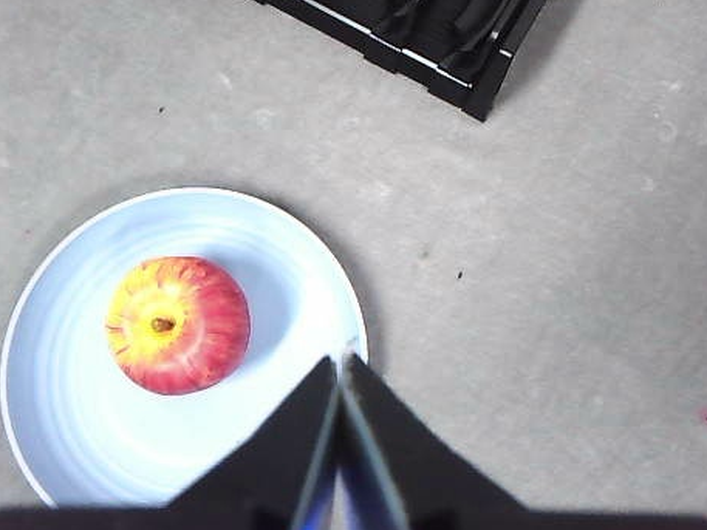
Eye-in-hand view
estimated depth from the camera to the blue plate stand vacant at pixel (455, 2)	44.4 centimeters.
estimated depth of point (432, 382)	40.8 centimeters.
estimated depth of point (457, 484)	8.5 centimeters.
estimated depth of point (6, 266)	41.9 centimeters.
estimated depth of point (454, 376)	40.8 centimeters.
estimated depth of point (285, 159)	43.8 centimeters.
